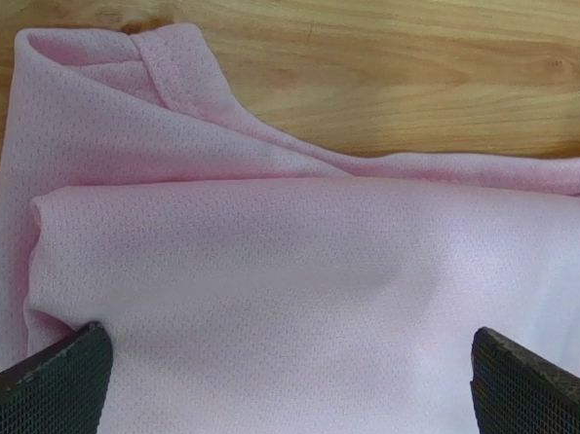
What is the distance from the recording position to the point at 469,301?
0.206m

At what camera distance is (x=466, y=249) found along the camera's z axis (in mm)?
196

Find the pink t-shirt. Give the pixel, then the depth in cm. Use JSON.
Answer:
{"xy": [347, 271], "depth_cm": 17.8}

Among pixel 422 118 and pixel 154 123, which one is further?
pixel 422 118

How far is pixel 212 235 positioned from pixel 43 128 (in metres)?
0.044

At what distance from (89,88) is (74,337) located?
53 millimetres

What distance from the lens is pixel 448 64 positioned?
18.6cm

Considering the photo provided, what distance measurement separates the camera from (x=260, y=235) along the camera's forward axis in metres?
0.159

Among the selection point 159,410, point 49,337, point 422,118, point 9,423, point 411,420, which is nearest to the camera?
point 9,423

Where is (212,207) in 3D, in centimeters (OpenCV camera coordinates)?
(-1.8, -0.2, 15.0)

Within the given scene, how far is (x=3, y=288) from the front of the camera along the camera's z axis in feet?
0.444

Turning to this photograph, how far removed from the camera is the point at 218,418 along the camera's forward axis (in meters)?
0.176

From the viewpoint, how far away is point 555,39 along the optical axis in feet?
0.675

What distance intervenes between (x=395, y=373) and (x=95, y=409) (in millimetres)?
102

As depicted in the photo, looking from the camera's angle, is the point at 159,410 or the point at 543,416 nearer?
the point at 543,416

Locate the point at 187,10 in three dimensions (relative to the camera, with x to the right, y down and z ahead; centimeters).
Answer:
(-2.3, -4.5, 14.3)

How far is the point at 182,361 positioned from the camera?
163mm

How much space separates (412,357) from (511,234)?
51 mm
